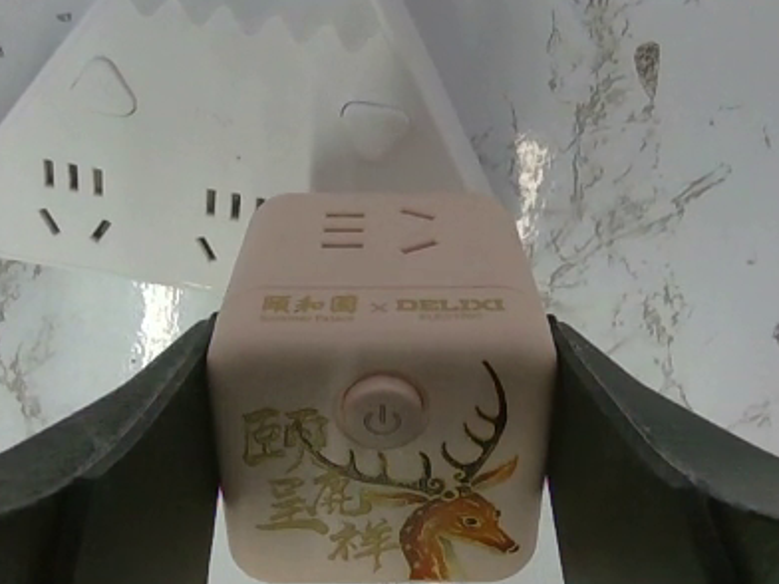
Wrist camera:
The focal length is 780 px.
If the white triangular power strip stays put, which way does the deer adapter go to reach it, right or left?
left
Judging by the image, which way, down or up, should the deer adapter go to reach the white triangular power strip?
up
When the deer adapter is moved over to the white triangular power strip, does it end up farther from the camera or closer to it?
farther
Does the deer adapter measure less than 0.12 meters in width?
yes
